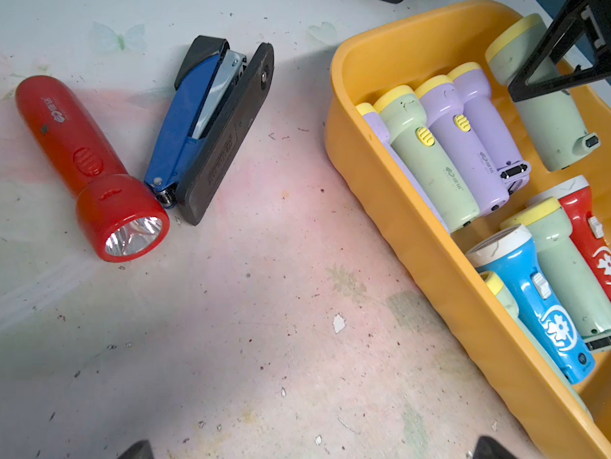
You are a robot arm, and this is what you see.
distant one of the pale green flashlight at (553, 126), the yellow storage box at (436, 270): The pale green flashlight.
closer to camera (point (225, 355) vs the blue-and-black stapler at (206, 126)): Point (225, 355).
camera distance point (285, 41) minus point (86, 153): 5.5 in.
point (295, 385) camera range: 8.2 in.
